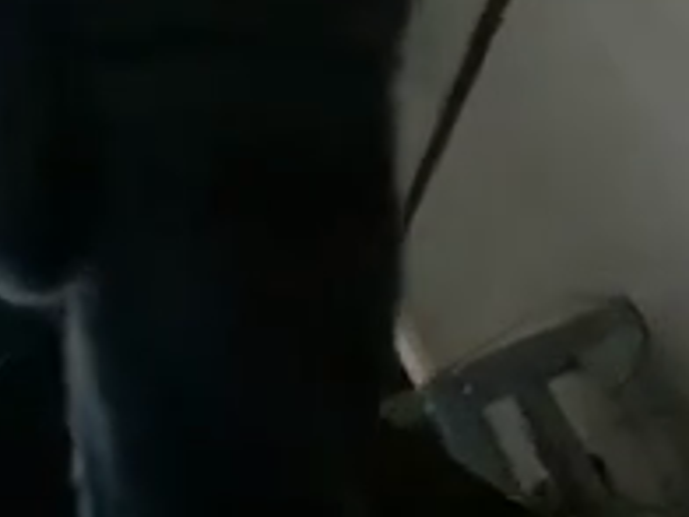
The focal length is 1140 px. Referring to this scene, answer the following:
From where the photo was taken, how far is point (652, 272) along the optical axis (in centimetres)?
291.9

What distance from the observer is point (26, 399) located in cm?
7.4

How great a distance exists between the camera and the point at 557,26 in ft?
9.232

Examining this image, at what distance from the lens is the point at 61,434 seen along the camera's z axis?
0.230ft

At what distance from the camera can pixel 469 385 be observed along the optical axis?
10.373 feet

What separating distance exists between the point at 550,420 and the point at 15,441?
331.7 centimetres

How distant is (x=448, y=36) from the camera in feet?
11.339

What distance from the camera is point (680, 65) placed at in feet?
7.918

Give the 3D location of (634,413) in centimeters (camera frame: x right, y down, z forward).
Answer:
(72.8, 39.4, 334.5)

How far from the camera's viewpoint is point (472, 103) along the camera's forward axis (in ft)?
11.468

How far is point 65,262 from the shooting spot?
6.9cm

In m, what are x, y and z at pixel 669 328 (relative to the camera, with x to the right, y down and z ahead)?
(0.730, 0.153, 2.971)

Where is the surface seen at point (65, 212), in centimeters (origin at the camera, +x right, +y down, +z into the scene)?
(-1.7, -0.3, 6.9)
